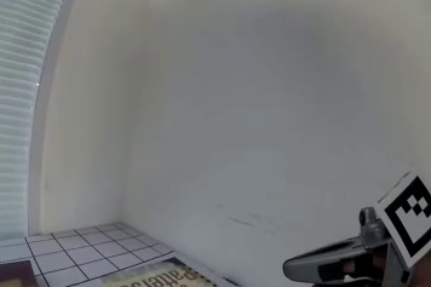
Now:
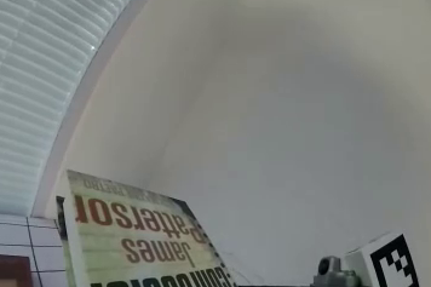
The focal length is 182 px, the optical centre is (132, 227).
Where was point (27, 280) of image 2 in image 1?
[30, 279]
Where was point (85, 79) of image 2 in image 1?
[37, 111]
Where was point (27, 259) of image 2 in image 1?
[28, 263]
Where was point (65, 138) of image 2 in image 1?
[37, 163]
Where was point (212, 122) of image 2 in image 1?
[157, 107]
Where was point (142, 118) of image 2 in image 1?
[96, 126]
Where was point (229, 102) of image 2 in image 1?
[164, 85]
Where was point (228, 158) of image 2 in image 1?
[180, 129]
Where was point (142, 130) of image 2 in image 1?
[100, 137]
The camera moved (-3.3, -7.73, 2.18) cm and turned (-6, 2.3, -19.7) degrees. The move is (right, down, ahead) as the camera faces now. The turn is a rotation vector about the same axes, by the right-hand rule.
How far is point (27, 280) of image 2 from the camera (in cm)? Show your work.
Same point in image 1: (30, 279)
Lens distortion: too large to triangulate
Depth ≈ 22.3 cm
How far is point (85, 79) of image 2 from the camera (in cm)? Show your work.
Same point in image 1: (37, 111)
Lens distortion: too large to triangulate
Depth ≈ 29.3 cm
